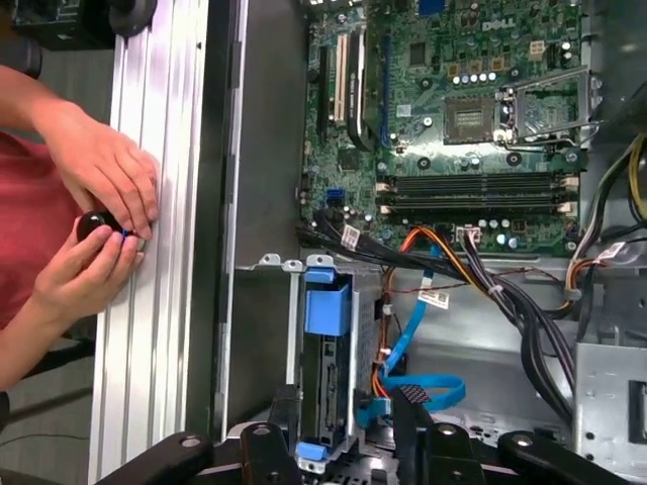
pixel column 163, row 105 z-depth: 504 millimetres
estimated depth of the small black knob at column 94, row 223: 462 millimetres
pixel column 269, row 246 distance to camera: 332 millimetres
pixel column 533, row 448 camera distance: 105 millimetres
estimated depth of pixel column 430, row 73: 370 millimetres
pixel column 590, row 89/pixel column 325, row 315 closer to camera: pixel column 325, row 315
